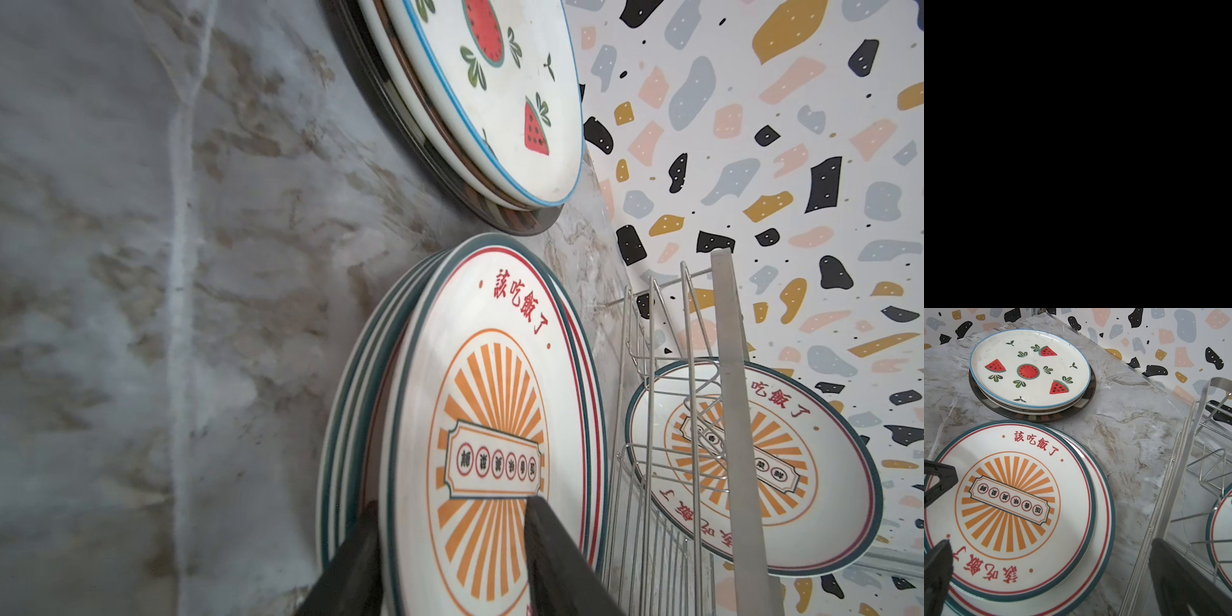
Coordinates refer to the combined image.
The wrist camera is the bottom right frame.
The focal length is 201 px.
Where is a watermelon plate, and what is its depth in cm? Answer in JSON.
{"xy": [1030, 371], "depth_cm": 35.2}
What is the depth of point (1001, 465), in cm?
24.6
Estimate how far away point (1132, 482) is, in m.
0.286
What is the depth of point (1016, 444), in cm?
26.1
